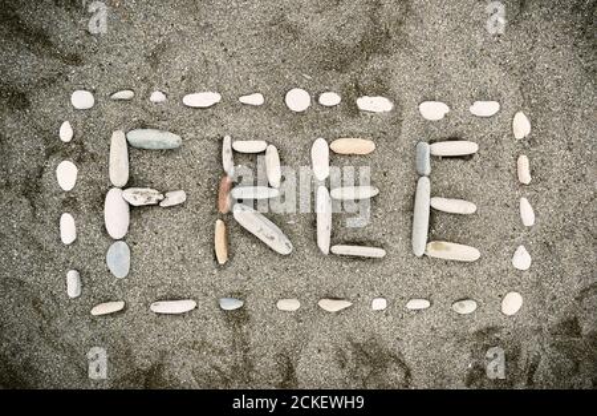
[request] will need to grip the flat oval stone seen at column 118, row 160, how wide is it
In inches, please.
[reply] 0.7 in
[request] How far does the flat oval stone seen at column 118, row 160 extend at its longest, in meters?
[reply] 0.050 m
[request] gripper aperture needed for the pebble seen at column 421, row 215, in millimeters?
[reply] 13 mm
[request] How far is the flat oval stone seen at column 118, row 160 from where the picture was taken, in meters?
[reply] 0.744 m
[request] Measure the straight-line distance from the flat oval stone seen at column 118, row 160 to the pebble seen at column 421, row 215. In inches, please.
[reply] 10.8 in
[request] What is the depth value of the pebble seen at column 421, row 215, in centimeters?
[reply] 75.1 cm
